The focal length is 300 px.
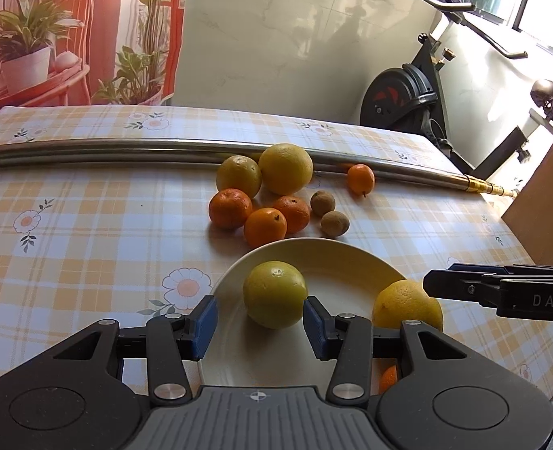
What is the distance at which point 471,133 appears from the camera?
1.099 metres

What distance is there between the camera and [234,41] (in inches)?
46.01

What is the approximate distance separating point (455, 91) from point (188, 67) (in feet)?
4.093

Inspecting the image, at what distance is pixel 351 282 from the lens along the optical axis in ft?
0.864

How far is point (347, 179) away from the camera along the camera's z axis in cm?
38.0

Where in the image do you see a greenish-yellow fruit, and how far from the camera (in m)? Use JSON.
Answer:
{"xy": [274, 293], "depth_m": 0.175}

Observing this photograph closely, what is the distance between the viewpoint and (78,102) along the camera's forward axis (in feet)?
2.121

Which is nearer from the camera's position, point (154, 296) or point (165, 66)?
point (154, 296)

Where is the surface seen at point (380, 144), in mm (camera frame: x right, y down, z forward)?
(197, -151, 530)

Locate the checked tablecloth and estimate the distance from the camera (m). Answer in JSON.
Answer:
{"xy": [62, 249], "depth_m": 0.212}

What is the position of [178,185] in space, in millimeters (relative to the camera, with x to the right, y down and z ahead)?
(-104, -43, 307)

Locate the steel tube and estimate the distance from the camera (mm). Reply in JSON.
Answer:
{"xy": [102, 147], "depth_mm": 288}

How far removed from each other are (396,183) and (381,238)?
14.1 cm

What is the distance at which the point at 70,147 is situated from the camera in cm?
27.5

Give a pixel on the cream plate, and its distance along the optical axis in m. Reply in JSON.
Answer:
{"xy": [349, 256], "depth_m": 0.264}

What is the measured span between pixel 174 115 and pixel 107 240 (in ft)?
0.854

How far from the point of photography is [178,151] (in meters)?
0.318

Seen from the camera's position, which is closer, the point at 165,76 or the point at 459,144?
the point at 165,76

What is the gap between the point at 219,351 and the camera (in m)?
0.185

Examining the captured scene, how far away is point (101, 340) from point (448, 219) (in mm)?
457

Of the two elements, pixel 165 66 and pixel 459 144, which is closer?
pixel 165 66
